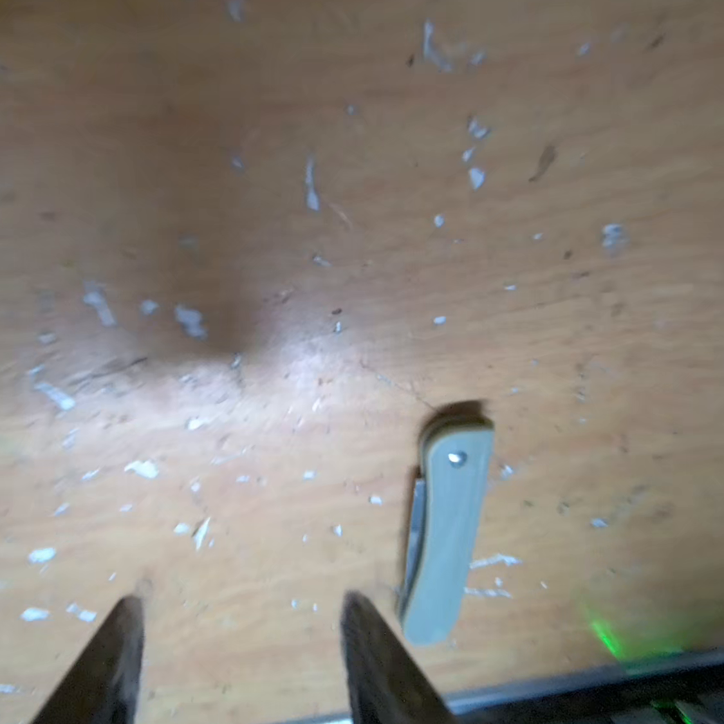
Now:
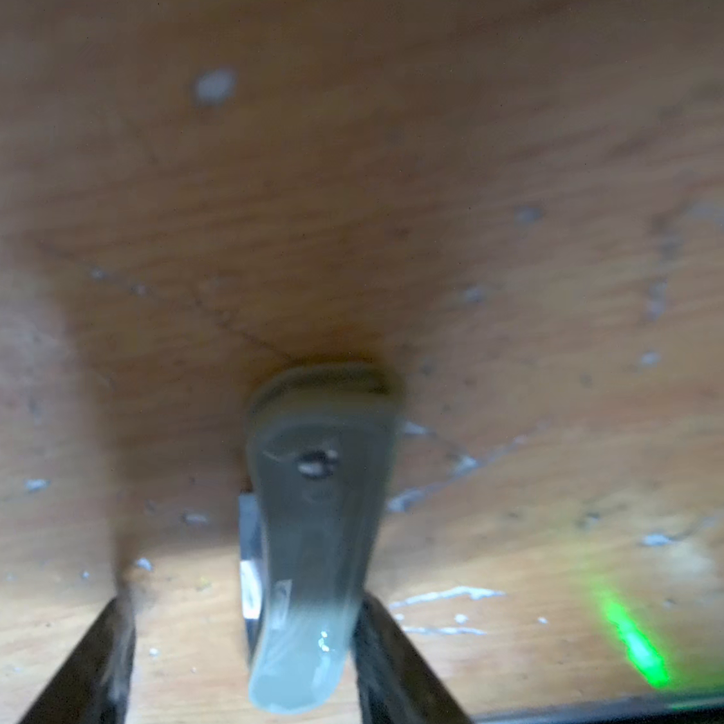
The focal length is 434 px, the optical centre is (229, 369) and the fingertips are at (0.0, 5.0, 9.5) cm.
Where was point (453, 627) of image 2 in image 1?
[493, 589]
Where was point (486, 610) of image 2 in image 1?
[512, 575]
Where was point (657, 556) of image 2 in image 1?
[600, 535]
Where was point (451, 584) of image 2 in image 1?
[495, 552]
